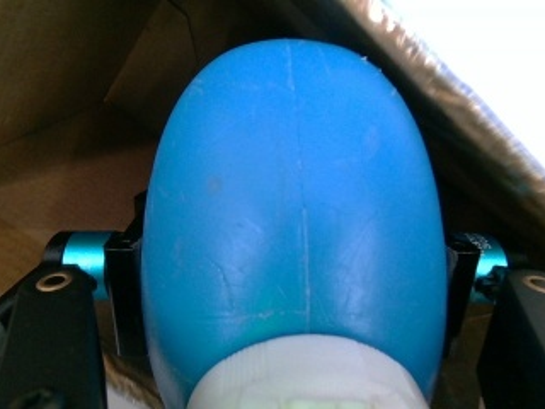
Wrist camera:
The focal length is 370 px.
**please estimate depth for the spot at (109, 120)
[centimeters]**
Maybe 20.0 cm.

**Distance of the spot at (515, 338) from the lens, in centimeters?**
Roughly 7.1 cm.

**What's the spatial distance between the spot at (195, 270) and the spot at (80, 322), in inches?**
About 0.9 in.

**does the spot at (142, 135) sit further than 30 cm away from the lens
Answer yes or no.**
no

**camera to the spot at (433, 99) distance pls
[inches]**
Roughly 2.6 in.

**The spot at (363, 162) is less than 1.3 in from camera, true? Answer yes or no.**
no

